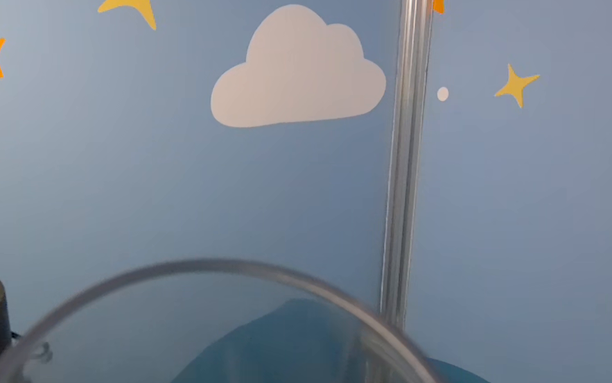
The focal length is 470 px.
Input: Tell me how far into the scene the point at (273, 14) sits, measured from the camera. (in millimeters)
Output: 714
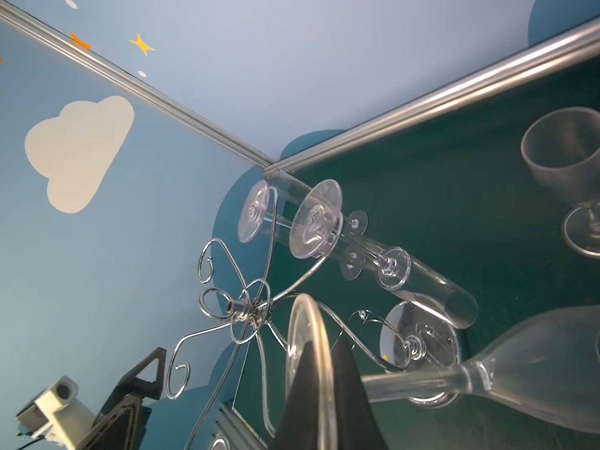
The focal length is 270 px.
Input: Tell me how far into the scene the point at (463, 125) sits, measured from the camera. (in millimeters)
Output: 490
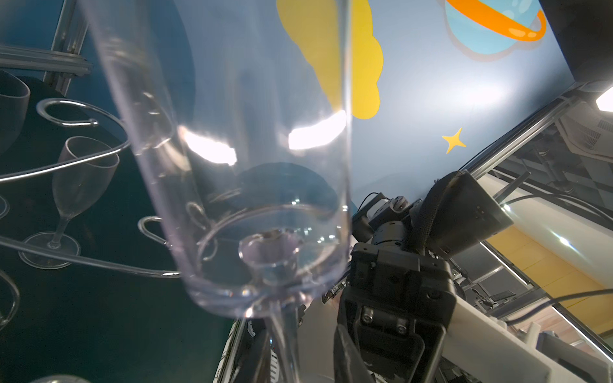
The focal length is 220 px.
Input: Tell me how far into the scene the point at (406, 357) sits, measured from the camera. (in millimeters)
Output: 135
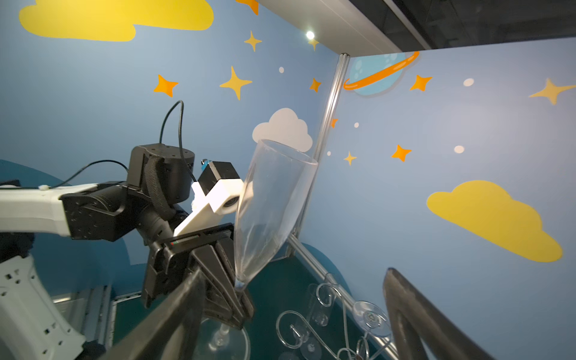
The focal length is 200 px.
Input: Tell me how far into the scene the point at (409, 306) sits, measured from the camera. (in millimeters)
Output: 69
